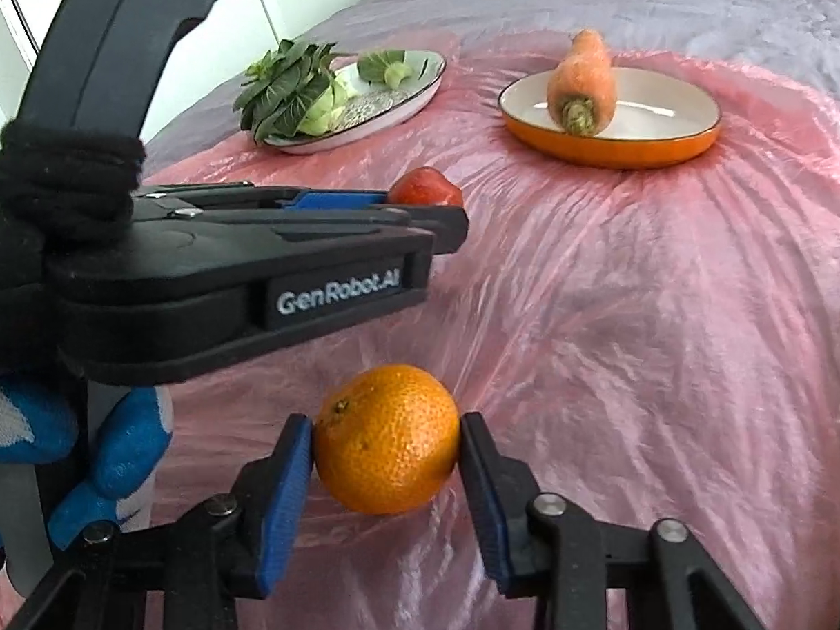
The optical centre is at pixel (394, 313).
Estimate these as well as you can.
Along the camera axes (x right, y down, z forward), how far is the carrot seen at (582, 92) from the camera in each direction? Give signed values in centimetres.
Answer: [12.4, -13.8, 21.7]
